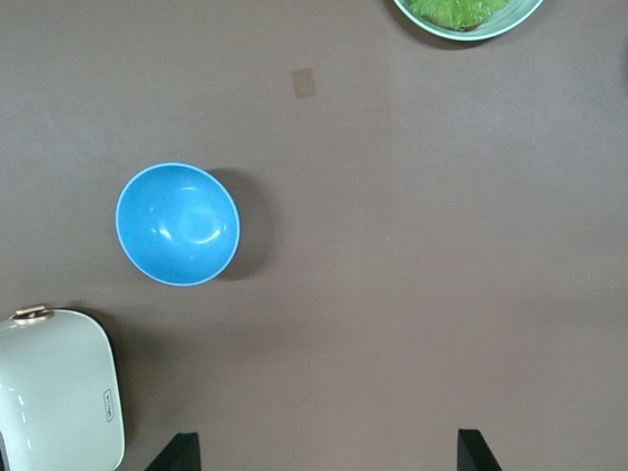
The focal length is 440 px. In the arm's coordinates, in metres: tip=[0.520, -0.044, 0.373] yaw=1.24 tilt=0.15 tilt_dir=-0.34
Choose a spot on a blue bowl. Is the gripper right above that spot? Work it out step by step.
Blue bowl: pixel (176, 216)
Spot straight below the gripper: (350, 252)
Gap right in the picture ≈ -0.204 m
Gap up in the picture ≈ 0.049 m
Picture right, in the arm's axes = (cos(yaw), sin(yaw)) = (cos(1.24), sin(1.24)) = (0.325, 0.946)
Picture up, in the arm's axes = (-sin(yaw), cos(yaw)) = (-0.946, 0.325)
Move = gap right × picture right + gap up × picture up = -0.204 × (0.325, 0.946) + 0.049 × (-0.946, 0.325) = (-0.113, -0.177) m
Goal = tip + move = (0.520, -0.044) + (-0.113, -0.177) = (0.407, -0.221) m
Length of the move = √((-0.113)² + (-0.177)²) = 0.210 m
Lined up (within 0.02 m)? 0.210 ≥ 0.02, so no
